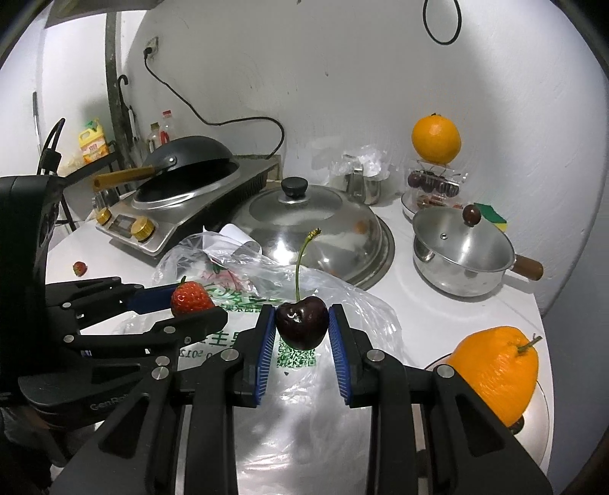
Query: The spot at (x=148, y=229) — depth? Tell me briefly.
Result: Close to 0.307m.
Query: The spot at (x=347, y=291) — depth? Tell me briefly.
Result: Close to 0.213m.
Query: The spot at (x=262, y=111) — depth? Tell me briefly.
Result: Close to 0.572m.
